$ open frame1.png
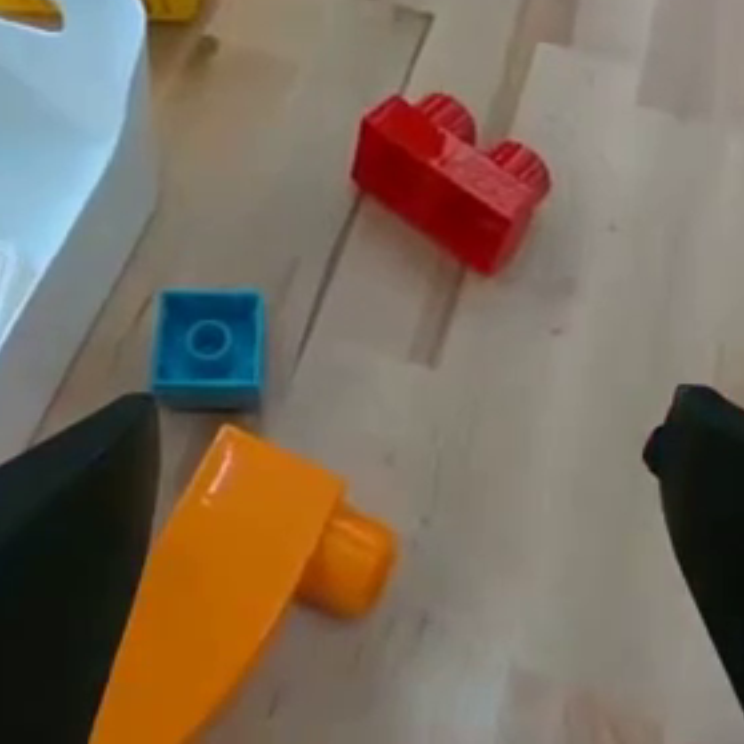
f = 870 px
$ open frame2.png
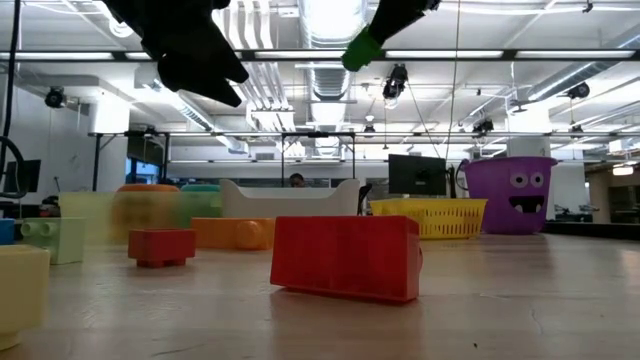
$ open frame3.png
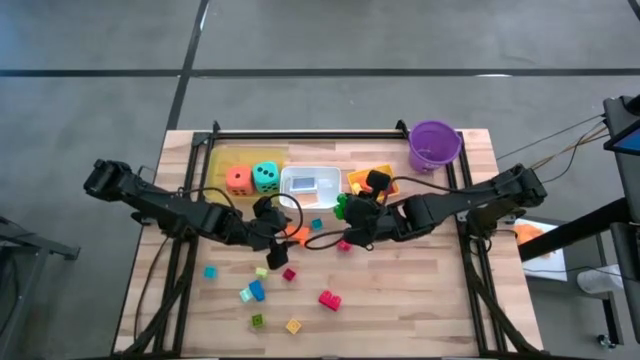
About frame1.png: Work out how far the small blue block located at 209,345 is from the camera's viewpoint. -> 26.6 cm.
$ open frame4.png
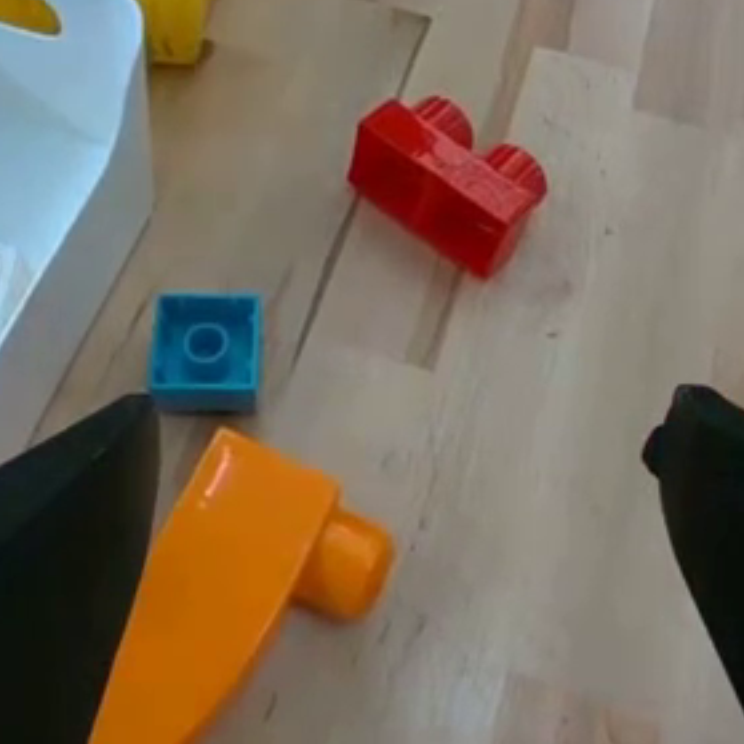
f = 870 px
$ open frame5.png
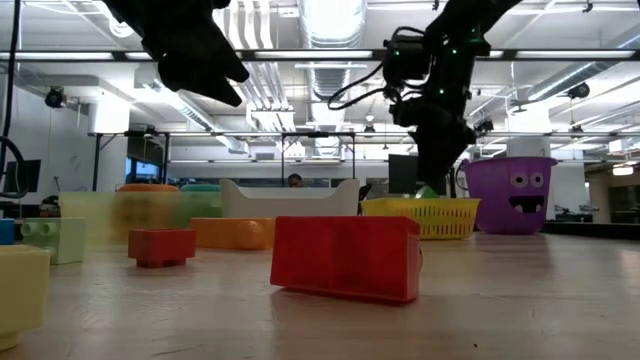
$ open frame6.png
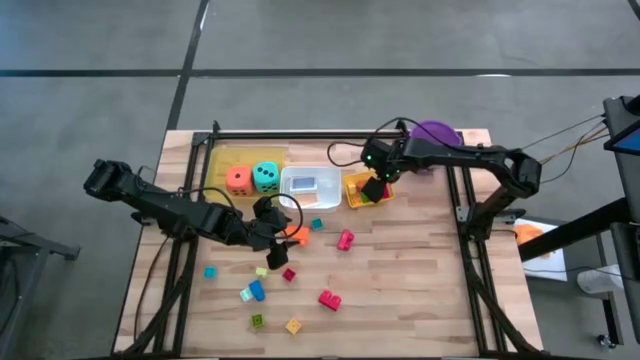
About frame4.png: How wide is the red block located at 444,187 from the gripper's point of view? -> 4.2 cm.
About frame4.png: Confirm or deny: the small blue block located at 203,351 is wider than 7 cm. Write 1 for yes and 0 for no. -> 0
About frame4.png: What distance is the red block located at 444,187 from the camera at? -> 28.4 cm.
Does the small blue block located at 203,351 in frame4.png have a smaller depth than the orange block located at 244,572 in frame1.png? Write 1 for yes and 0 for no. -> 0
